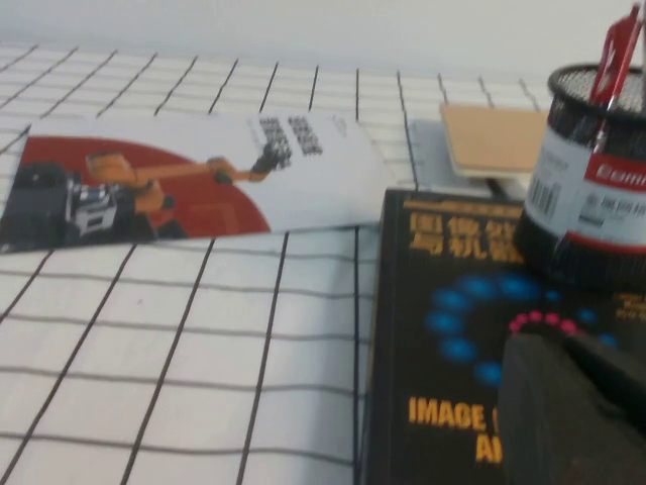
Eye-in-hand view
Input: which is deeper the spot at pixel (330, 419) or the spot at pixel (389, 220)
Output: the spot at pixel (389, 220)
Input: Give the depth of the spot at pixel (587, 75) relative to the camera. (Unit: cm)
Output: approx. 33.3 centimetres
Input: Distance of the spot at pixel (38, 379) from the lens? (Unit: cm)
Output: approx. 30.1 centimetres
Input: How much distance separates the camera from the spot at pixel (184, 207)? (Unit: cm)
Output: approx. 44.4 centimetres
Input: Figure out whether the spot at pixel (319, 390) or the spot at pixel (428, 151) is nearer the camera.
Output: the spot at pixel (319, 390)
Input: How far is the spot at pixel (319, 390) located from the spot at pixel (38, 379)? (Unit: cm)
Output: approx. 13.6 centimetres
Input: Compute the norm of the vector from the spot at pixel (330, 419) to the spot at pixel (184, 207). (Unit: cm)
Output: approx. 21.8 centimetres
